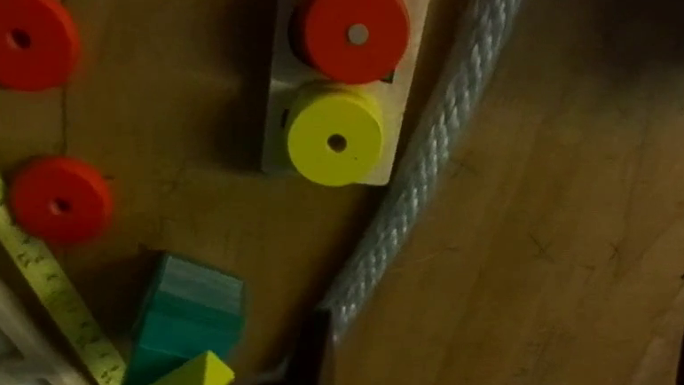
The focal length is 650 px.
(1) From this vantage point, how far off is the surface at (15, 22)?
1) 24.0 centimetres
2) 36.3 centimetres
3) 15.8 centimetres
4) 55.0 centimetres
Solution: 1
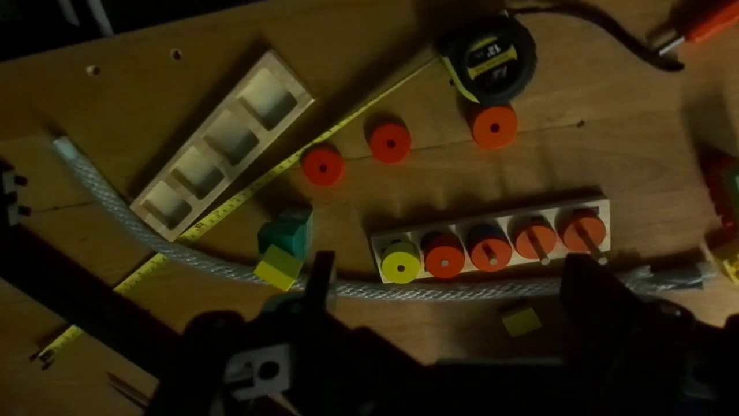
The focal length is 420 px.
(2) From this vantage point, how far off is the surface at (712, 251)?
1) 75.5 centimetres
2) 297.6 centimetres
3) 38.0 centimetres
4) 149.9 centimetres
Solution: 3
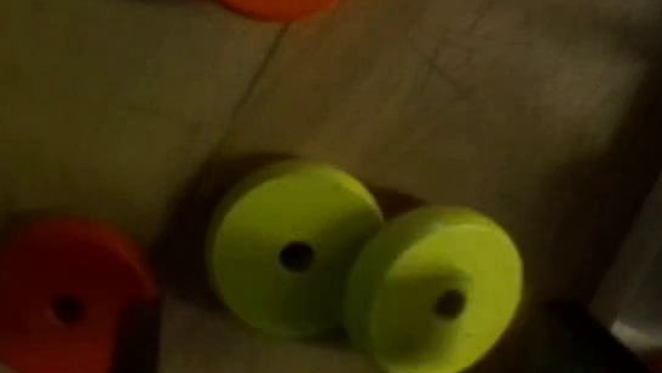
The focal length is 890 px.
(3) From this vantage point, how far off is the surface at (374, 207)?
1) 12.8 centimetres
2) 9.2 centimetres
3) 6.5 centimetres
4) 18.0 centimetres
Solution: 4
